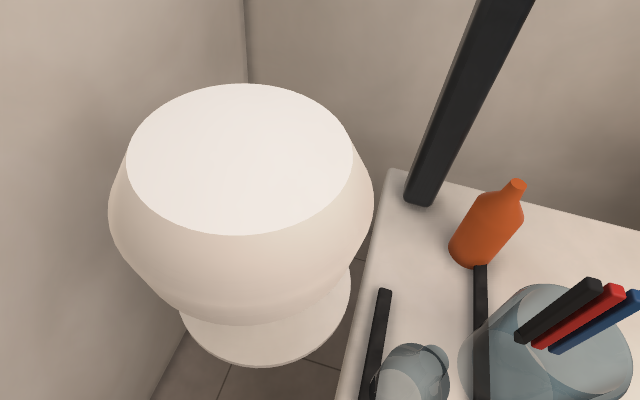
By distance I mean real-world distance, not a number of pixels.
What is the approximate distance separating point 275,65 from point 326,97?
21.1 cm

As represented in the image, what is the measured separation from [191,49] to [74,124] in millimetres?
407

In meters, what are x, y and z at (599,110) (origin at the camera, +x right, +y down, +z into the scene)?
(0.843, -0.270, 1.118)

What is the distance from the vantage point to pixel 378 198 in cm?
165.4

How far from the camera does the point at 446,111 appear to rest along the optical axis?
0.737 meters

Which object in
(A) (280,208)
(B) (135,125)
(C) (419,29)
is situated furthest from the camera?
(C) (419,29)

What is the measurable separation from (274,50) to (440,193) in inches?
28.96

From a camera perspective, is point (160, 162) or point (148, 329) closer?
point (160, 162)

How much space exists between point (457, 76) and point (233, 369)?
123.5cm

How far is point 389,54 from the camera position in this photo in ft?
3.826

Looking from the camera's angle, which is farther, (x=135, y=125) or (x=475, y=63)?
(x=135, y=125)

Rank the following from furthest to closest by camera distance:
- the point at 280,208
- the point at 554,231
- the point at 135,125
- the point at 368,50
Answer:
the point at 368,50 > the point at 554,231 > the point at 135,125 > the point at 280,208

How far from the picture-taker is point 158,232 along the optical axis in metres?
0.371

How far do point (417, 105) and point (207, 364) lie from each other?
120.0cm

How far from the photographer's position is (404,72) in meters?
1.196

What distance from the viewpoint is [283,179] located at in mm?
401

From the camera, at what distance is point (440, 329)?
756mm

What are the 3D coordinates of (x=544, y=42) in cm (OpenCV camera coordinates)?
(62.0, -43.5, 102.4)

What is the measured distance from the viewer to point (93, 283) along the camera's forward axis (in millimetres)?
821

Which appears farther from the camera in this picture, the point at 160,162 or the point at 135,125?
the point at 135,125

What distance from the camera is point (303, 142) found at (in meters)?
0.441

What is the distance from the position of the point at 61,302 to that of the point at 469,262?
2.828ft

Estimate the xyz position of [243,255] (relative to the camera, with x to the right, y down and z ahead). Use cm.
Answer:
(-7.6, 5.5, 36.6)
